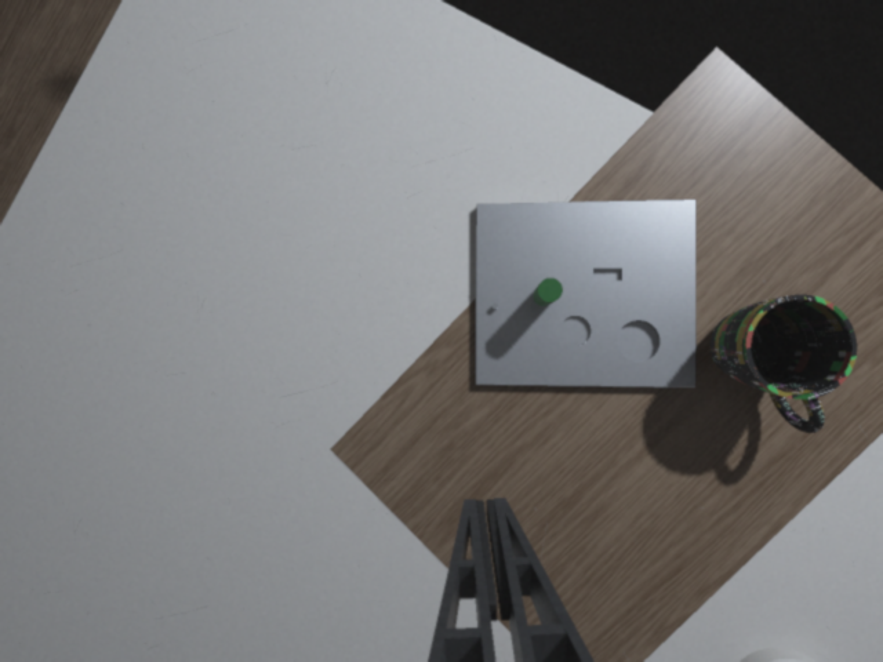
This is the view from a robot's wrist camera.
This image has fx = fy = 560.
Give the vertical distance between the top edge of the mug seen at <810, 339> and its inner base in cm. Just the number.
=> 8.4
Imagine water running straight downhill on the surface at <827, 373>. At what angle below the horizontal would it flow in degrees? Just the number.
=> 88
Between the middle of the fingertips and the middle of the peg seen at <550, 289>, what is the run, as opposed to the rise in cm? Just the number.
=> 9.4
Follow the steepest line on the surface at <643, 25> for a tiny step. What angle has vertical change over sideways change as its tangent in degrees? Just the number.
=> 90
